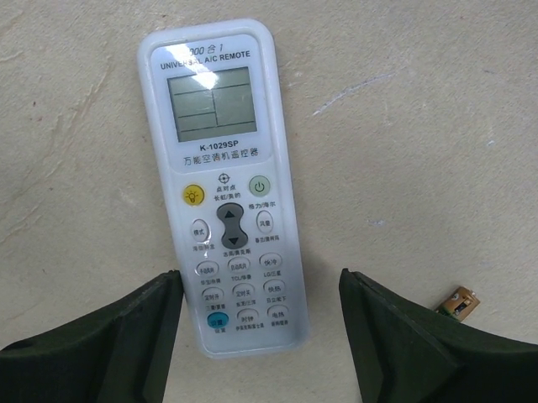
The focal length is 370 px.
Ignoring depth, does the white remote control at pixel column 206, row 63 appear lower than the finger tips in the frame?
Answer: no
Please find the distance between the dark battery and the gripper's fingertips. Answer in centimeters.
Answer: 9.4 cm
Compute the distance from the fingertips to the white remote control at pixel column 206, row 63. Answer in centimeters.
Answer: 8.1 cm
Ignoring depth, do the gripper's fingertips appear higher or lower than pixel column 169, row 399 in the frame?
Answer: higher
